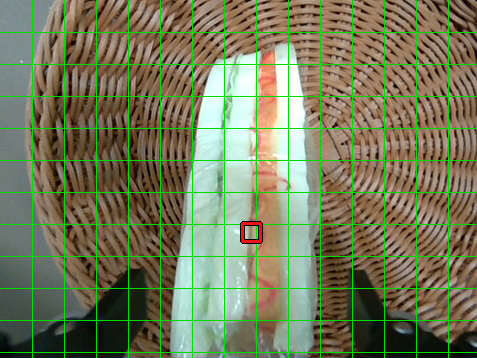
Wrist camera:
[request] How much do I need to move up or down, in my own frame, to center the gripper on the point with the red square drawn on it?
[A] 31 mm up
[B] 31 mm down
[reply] A
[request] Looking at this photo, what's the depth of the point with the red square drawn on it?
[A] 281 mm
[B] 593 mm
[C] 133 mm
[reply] C
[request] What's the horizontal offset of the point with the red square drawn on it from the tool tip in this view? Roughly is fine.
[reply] 3 mm to the right.
